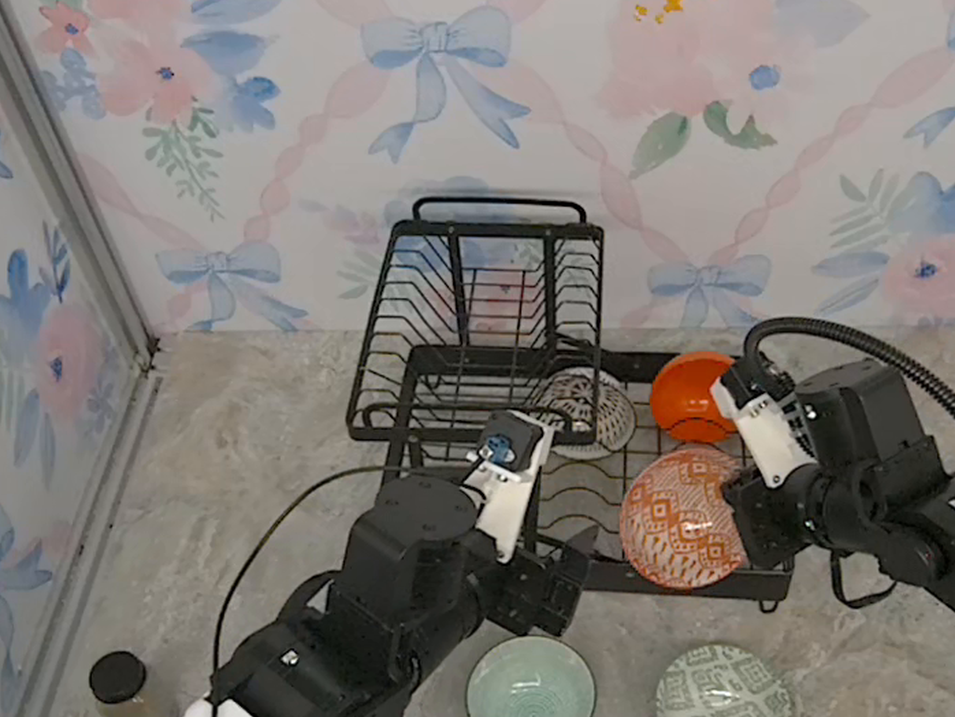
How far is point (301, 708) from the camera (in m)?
0.520
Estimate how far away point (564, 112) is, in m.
1.039
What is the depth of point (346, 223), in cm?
113.4
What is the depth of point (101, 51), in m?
0.980
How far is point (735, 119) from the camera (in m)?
1.050
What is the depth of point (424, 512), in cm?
55.4
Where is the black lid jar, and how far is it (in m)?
(119, 679), 0.846 m
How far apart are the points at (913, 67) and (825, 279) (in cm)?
27.0
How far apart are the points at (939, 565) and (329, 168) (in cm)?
77.1
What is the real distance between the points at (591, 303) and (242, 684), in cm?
50.1
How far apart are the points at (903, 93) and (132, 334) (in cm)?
91.0
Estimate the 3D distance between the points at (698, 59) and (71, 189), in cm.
65.6
